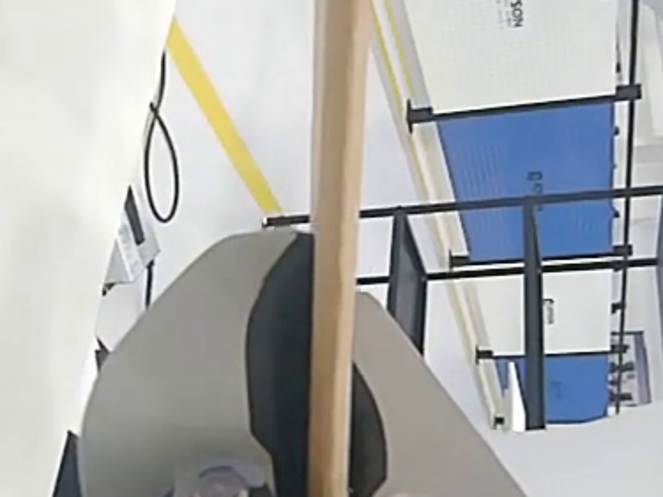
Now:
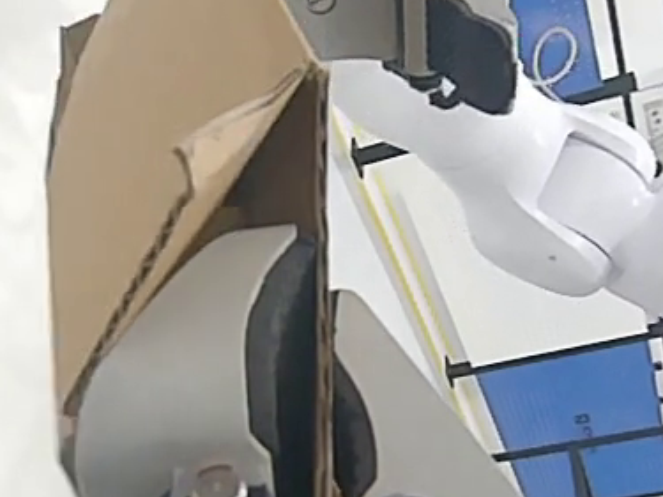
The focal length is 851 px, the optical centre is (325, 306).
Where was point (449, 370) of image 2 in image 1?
[411, 115]
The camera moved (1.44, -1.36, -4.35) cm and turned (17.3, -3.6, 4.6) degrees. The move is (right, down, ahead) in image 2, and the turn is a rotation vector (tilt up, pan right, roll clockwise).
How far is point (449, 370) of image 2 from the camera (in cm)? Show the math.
In image 1: (411, 115)
Lens distortion: small
With the camera's turn undone = (411, 115) rotated by (-17.3, 3.6, -4.6) degrees = (458, 366)
Shift in x = 458 - 449 = 9 px, too small to triangulate
Depth: about 414.0 cm
